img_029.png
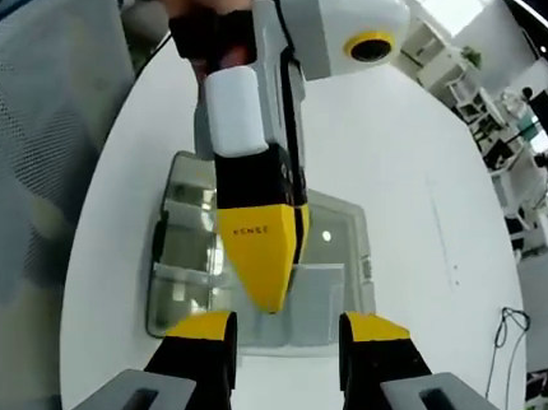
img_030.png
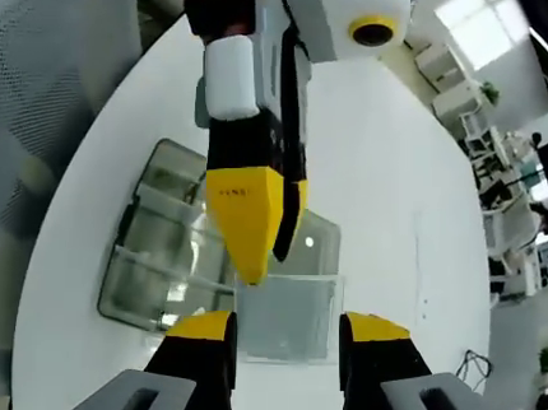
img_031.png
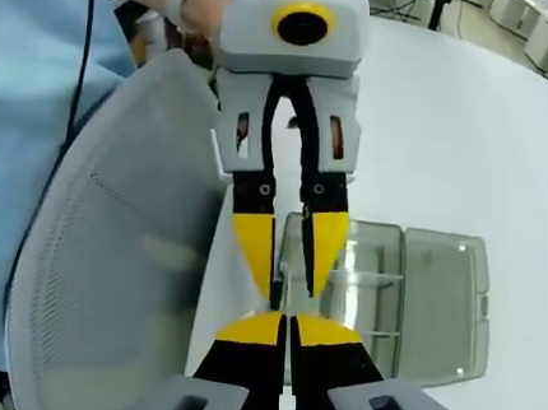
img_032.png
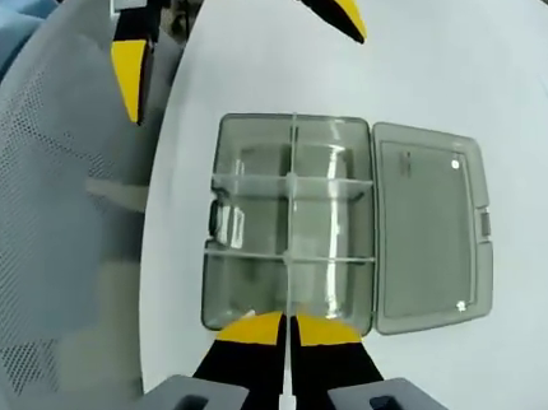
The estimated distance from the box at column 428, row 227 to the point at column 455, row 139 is 9.0 centimetres.
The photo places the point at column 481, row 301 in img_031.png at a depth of 21.9 centimetres.
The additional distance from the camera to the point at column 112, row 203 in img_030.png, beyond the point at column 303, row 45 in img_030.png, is 8.6 centimetres.
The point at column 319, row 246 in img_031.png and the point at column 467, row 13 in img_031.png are 441.8 centimetres apart.
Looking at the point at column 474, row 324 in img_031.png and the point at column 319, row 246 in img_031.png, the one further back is the point at column 474, row 324 in img_031.png.
